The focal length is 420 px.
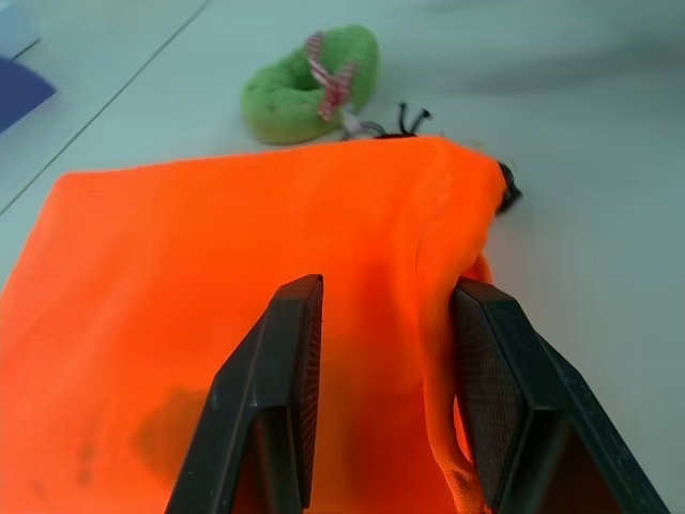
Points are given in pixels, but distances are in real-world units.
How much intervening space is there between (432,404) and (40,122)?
0.307m

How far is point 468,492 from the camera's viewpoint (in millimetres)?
79

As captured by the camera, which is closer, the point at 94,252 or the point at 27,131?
the point at 94,252

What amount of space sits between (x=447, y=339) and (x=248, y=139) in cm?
16.8

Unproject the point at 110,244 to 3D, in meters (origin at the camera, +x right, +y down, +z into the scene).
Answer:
(-0.101, -0.006, 0.183)

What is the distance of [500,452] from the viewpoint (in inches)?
2.67

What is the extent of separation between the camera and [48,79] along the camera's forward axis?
301 mm

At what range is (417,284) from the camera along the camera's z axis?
0.091 metres

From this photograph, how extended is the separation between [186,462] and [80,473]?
0.295 feet

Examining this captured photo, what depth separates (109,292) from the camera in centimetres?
16.7

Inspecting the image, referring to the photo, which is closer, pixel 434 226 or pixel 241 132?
pixel 434 226

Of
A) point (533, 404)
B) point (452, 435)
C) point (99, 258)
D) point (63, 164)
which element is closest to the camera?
point (533, 404)

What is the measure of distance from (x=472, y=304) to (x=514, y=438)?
0.024 metres

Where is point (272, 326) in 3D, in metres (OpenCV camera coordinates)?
(-0.012, 0.012, 0.074)

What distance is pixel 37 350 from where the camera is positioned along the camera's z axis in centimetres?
15.9

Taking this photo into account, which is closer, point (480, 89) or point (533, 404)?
point (533, 404)

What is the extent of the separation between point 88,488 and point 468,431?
109mm

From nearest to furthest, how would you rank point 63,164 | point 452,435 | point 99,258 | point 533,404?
point 533,404 < point 452,435 < point 99,258 < point 63,164

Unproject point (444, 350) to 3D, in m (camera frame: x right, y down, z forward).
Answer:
(0.021, 0.019, 0.086)

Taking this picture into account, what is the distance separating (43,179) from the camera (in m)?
0.238

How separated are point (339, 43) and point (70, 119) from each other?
7.21 inches

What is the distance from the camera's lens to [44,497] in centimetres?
11.6

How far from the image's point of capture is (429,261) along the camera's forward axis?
94mm
